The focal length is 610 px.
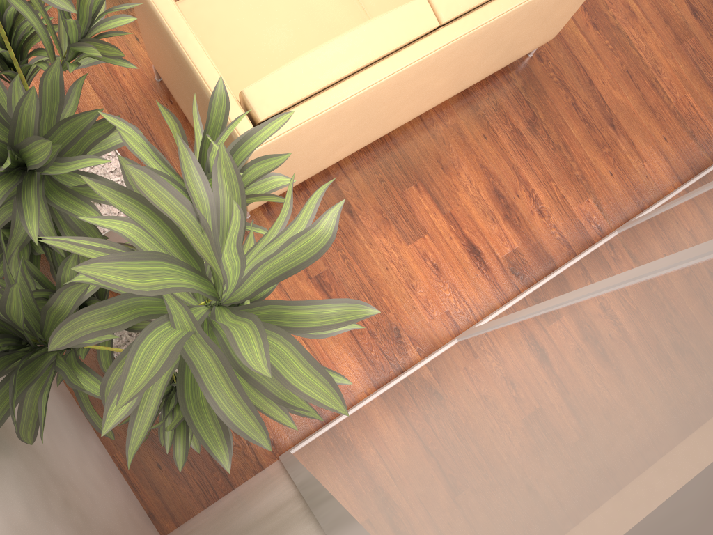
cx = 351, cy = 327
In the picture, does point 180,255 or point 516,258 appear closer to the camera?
point 180,255

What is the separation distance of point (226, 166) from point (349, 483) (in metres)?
0.70

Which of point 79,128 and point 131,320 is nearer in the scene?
point 131,320

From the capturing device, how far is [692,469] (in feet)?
1.74

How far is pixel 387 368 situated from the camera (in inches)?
115

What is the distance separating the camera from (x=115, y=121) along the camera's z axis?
1.39 m

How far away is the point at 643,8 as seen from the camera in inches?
135

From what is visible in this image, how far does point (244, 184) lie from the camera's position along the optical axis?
1613 mm

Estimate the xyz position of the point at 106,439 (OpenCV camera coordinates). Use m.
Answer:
(-1.07, 0.49, 2.68)

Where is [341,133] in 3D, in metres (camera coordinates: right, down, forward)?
(-0.04, -0.78, 2.49)

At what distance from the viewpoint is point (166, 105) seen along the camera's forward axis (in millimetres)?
2918

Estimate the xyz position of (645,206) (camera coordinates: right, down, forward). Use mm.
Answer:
(1558, -641, 3267)

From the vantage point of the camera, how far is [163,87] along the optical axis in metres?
2.93

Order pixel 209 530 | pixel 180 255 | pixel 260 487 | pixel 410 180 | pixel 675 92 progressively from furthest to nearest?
pixel 675 92
pixel 410 180
pixel 260 487
pixel 209 530
pixel 180 255

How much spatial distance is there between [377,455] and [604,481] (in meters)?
0.87

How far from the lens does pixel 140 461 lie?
8.82ft

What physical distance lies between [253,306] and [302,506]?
565 mm

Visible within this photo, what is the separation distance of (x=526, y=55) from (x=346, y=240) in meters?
1.43

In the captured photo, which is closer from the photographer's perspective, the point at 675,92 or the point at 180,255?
the point at 180,255

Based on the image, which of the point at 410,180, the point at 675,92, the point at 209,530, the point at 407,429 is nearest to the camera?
the point at 407,429

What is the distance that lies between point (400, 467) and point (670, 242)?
1137 millimetres

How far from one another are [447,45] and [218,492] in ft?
6.79

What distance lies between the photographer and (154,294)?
2.78ft
